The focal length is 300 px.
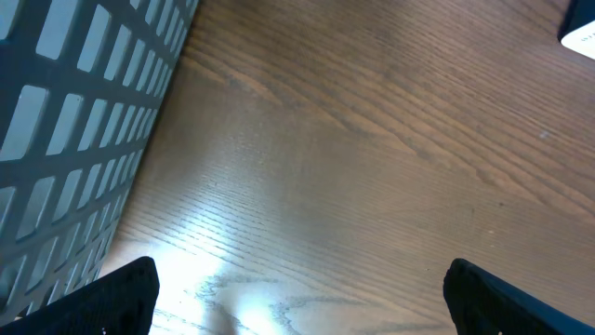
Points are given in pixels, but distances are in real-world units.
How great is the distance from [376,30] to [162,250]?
0.33 meters

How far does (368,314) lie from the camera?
1.175 feet

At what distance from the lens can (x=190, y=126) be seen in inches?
12.21

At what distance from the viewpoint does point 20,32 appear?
0.277ft

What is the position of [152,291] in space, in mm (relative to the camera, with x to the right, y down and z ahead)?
(-46, 39, 94)

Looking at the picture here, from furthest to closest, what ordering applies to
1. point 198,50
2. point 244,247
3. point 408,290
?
point 408,290 > point 244,247 > point 198,50

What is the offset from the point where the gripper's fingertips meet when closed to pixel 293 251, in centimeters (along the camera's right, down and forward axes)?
(-0.6, 5.9, 24.3)

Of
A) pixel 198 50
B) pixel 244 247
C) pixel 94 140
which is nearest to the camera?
pixel 94 140

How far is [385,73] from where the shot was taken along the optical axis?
0.33 m

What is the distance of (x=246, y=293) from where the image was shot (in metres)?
0.34

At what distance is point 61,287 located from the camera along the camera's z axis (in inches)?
7.29

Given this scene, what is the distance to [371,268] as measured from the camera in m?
0.35

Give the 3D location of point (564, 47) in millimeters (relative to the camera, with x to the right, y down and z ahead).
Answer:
(315, -143, 355)

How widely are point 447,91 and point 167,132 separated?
0.31 m

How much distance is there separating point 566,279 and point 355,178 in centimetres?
31.9

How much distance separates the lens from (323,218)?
0.34 metres

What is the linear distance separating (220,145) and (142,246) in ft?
0.44

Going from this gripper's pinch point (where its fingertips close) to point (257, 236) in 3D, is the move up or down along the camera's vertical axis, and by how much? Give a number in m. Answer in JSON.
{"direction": "down", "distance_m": 0.041}

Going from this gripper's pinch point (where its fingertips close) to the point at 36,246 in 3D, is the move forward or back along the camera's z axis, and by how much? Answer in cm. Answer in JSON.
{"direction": "forward", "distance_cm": 4.0}

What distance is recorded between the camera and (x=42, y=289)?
0.16 m

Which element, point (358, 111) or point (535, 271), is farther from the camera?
point (535, 271)

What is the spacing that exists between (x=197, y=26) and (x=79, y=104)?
21.0cm

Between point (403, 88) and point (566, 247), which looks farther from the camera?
point (566, 247)

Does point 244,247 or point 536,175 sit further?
point 536,175

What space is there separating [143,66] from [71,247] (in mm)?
115

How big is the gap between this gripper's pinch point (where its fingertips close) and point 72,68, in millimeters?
112

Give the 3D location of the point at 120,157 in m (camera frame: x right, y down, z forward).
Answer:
(-0.122, -0.007, 0.205)
